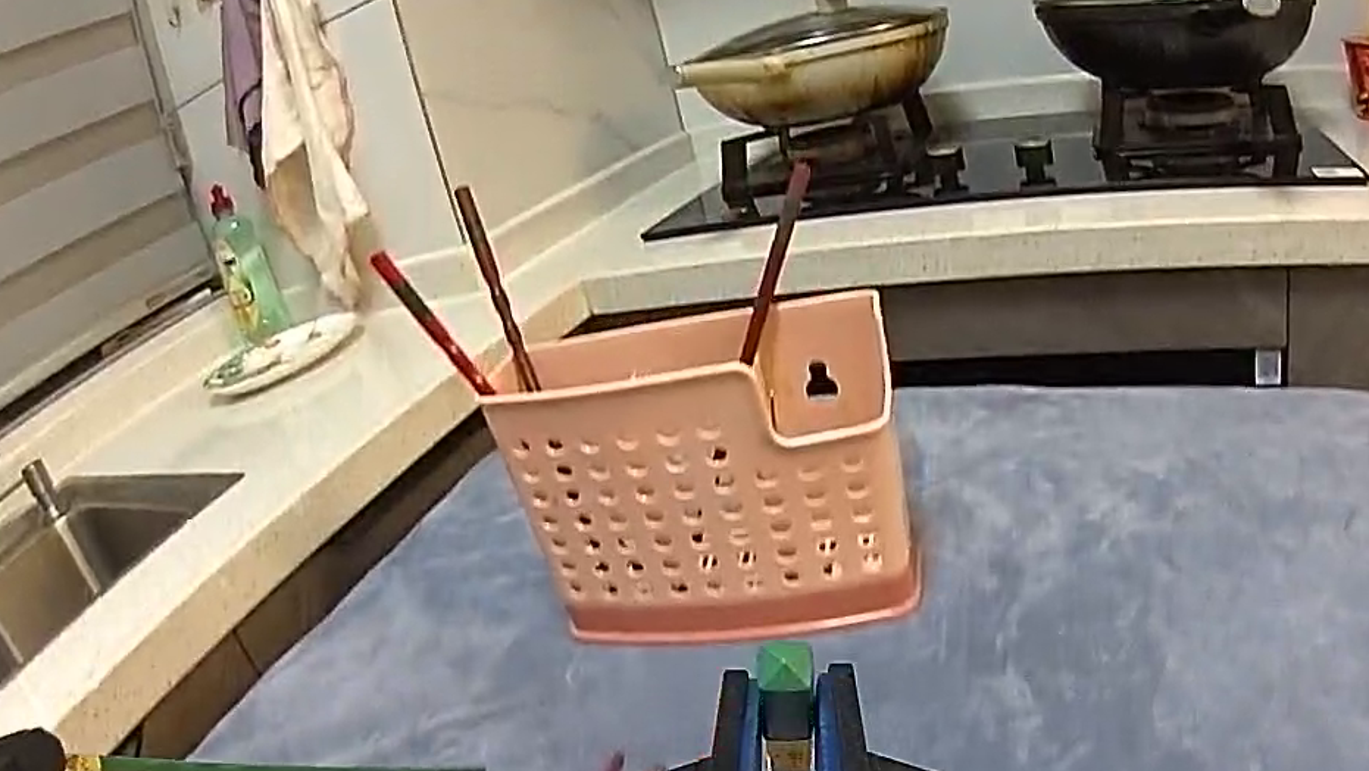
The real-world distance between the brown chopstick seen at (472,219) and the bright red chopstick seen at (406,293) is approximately 7.3 centimetres.
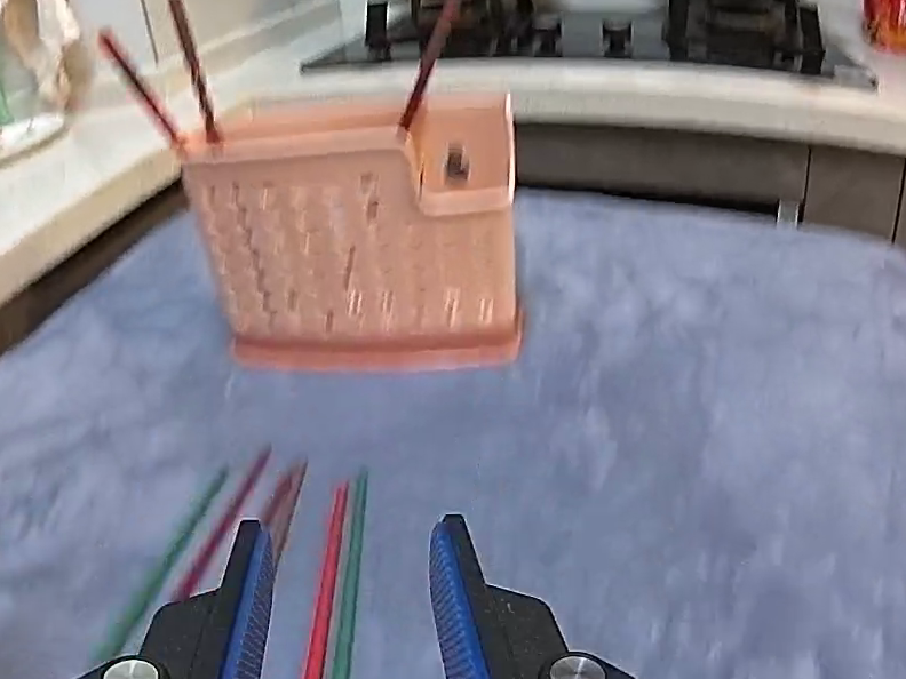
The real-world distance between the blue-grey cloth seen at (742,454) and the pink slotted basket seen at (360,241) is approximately 23.4 centimetres.
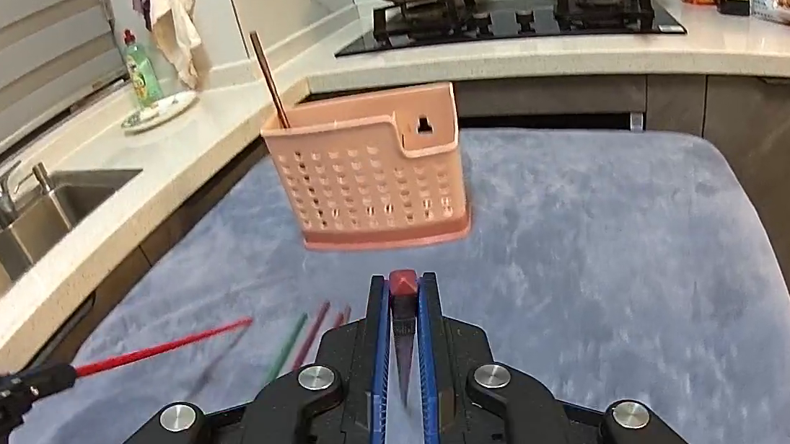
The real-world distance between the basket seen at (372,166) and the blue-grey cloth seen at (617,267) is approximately 24.5 centimetres.
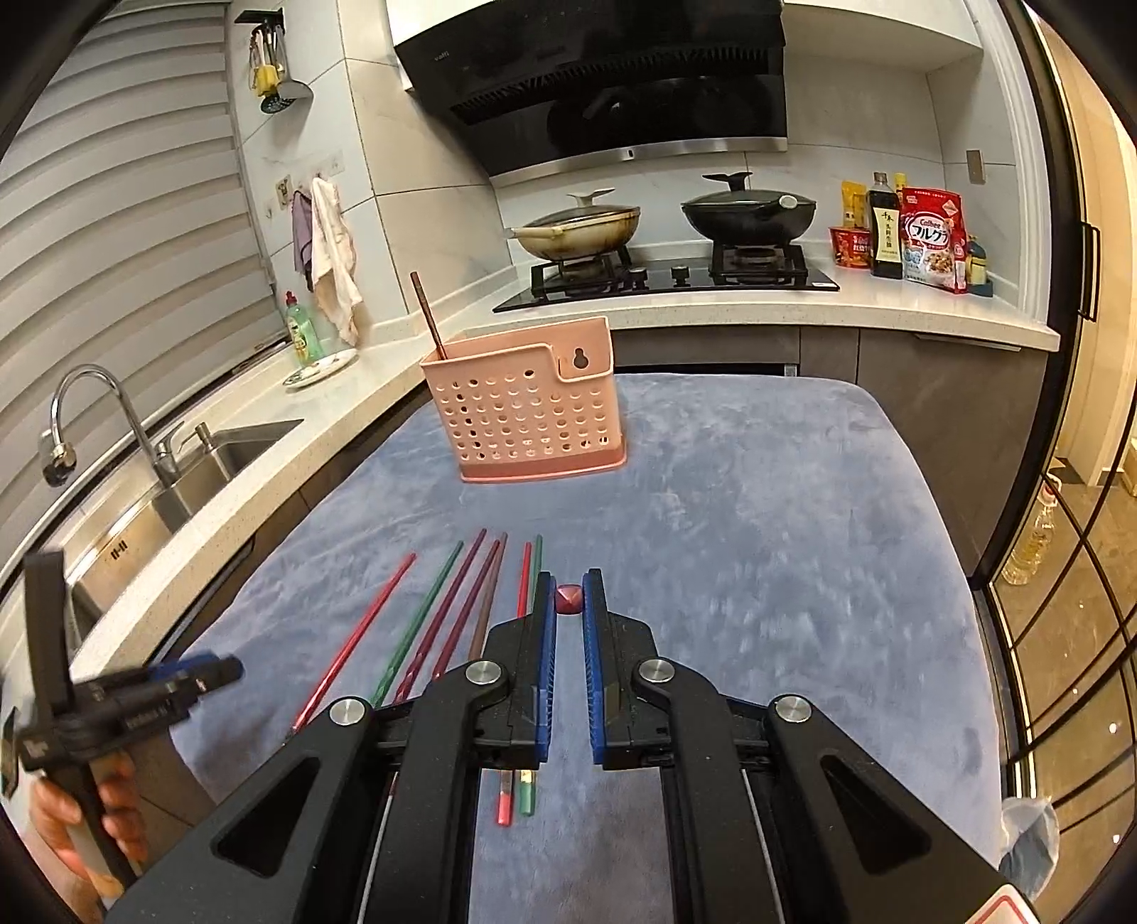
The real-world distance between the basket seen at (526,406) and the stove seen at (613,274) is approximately 72.9 centimetres.
